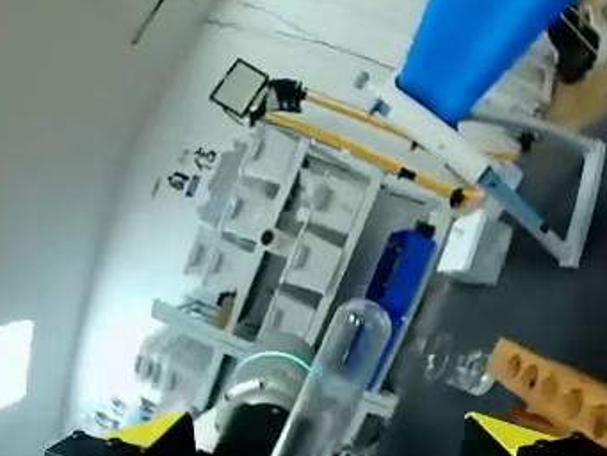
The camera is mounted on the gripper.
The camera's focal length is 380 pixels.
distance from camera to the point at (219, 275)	202.7 centimetres
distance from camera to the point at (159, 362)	191.0 centimetres
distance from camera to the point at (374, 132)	240.9 centimetres
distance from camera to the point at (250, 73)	179.5 centimetres
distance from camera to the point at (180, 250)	249.8 centimetres
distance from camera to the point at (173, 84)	260.5 centimetres
